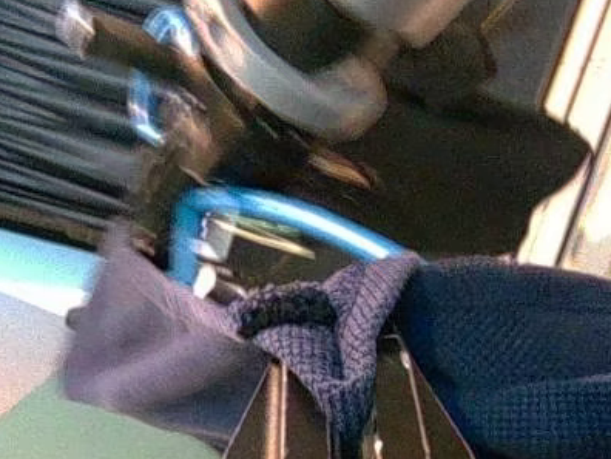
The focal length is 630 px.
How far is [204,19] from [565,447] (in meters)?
0.169

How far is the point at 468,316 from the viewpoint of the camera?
3.85 inches

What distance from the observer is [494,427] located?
8.9cm

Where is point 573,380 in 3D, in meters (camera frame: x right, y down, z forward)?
(0.039, 0.022, 0.091)

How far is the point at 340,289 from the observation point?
0.303 ft

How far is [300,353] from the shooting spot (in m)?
0.081

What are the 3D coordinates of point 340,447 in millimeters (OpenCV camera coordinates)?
(4, 25, 71)

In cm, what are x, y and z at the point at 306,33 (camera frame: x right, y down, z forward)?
(0.0, -6.1, 19.7)

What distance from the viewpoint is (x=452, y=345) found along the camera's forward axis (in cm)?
9.7

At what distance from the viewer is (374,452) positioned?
0.227 ft

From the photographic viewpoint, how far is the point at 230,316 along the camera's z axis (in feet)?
0.299

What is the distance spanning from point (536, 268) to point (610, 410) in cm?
2.6

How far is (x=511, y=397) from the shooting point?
91 mm

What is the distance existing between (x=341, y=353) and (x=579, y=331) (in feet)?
0.133

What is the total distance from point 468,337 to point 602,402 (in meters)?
0.020

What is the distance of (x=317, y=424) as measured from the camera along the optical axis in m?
0.073

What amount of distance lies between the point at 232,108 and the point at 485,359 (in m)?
0.134

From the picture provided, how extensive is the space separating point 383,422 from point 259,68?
0.149m
